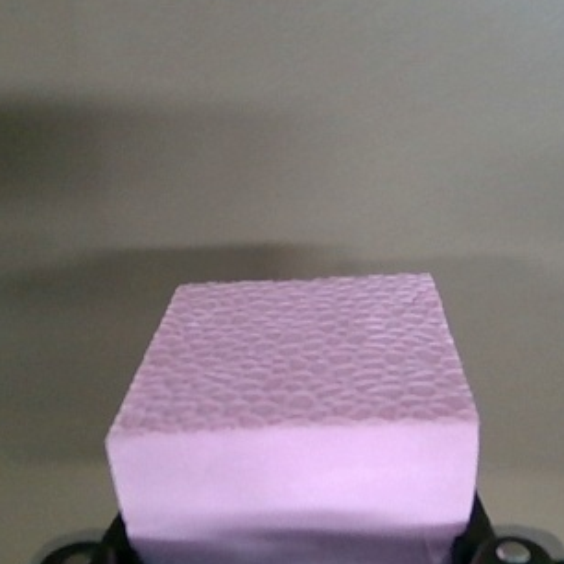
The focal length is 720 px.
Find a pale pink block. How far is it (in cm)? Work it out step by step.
Pixel: (292, 404)
Endpoints: (120, 410), (472, 406)
Span in pixels = √((472 − 120)² + (410 − 406)²) = 352 px
Physical span ≈ 5.8 cm
Distance from the camera = focal length × physical span / span in pixels = 720 × 5.8 / 352 = 11.9 cm
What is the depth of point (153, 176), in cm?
21.7
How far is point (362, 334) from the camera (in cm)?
14.0
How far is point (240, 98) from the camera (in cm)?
21.2
